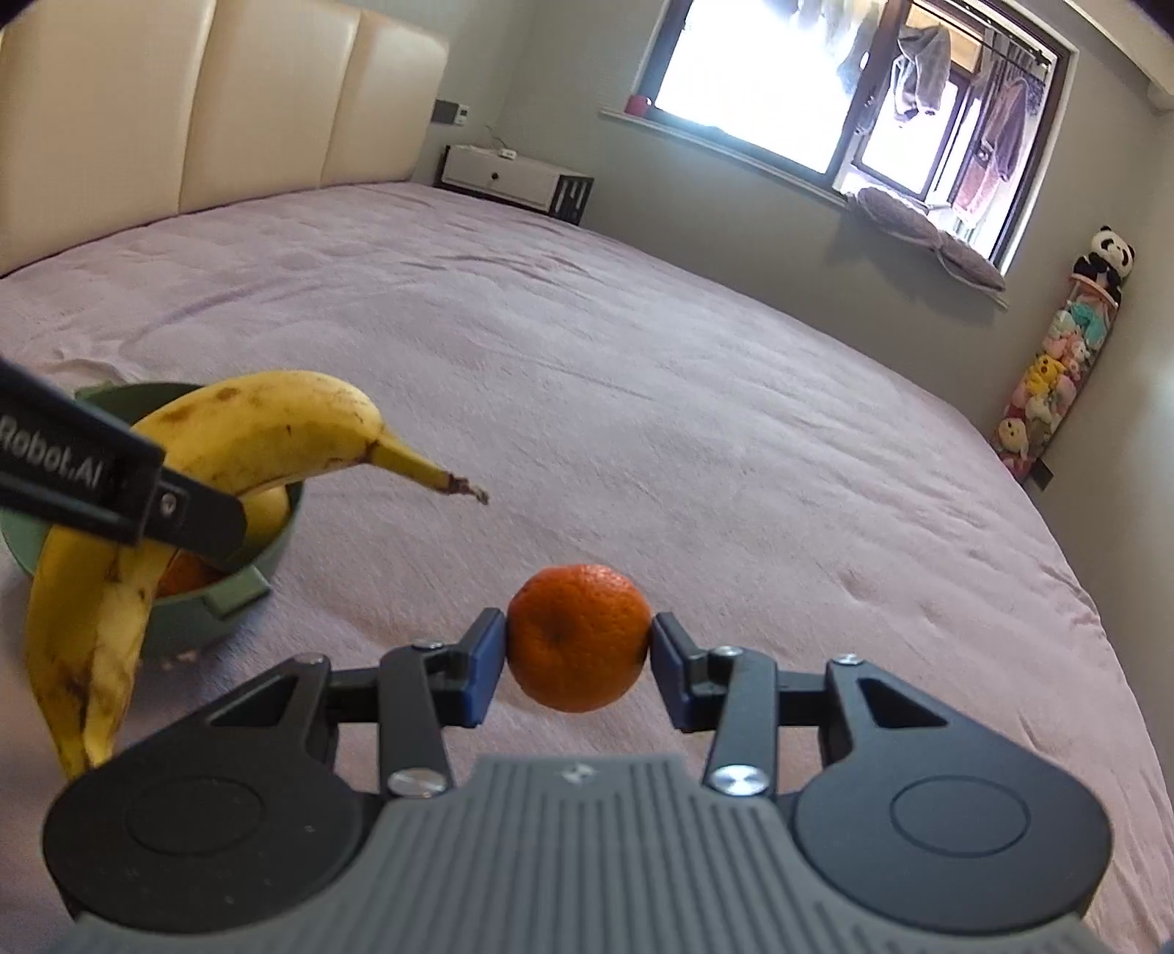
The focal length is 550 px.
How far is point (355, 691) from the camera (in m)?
0.085
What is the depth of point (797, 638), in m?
0.392
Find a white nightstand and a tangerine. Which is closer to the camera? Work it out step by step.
White nightstand: pixel (514, 180), depth ≈ 172.4 cm
Tangerine: pixel (578, 637), depth ≈ 12.8 cm
Compare the depths: 12.8 < 172.4
Closer: tangerine
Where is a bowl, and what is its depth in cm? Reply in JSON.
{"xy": [276, 547], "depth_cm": 24.3}
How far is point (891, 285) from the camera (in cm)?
184.2
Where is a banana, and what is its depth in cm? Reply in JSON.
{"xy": [243, 441], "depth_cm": 13.8}
